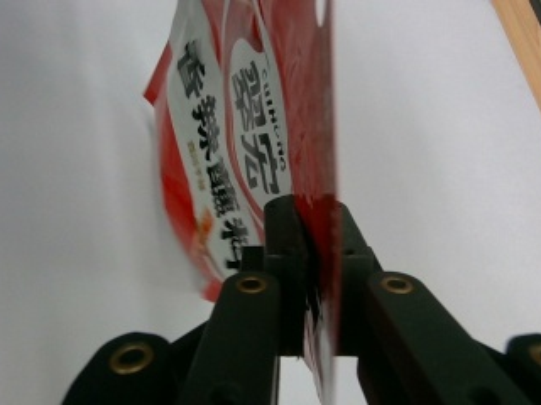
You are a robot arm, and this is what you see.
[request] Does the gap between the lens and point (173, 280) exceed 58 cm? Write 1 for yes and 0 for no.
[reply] 0
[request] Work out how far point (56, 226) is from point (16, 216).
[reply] about 2.6 cm
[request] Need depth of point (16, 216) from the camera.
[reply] about 23.7 cm
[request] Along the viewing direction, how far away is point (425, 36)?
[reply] about 36.3 cm
